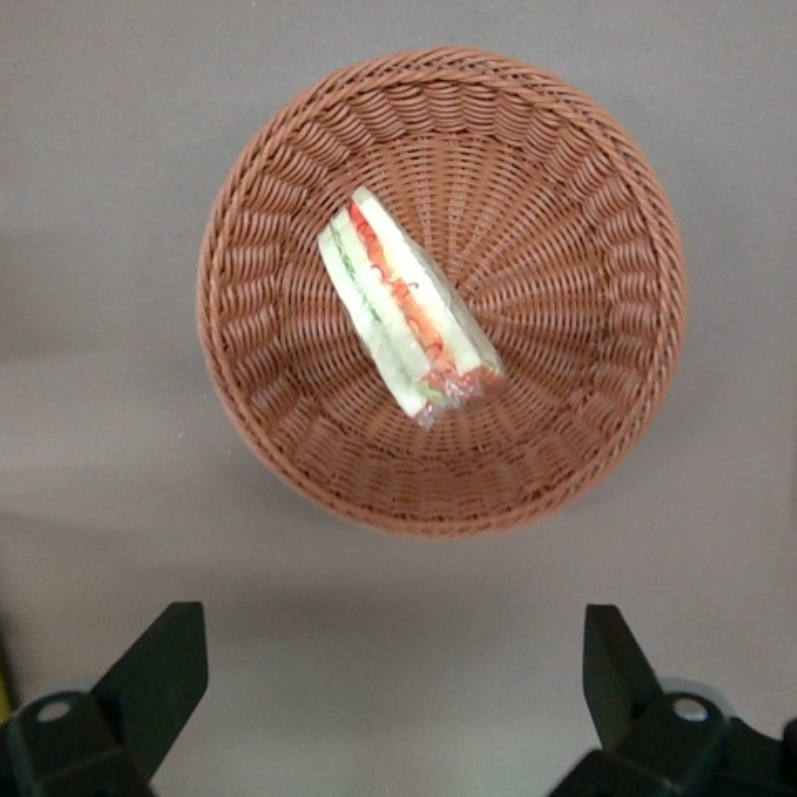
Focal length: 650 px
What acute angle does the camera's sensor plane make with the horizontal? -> 16°
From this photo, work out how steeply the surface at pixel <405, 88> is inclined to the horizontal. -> 66°
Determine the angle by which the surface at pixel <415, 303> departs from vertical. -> 46°
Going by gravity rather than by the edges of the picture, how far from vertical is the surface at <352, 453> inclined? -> 33°
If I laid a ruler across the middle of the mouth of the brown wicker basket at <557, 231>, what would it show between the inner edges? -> 27.3 cm
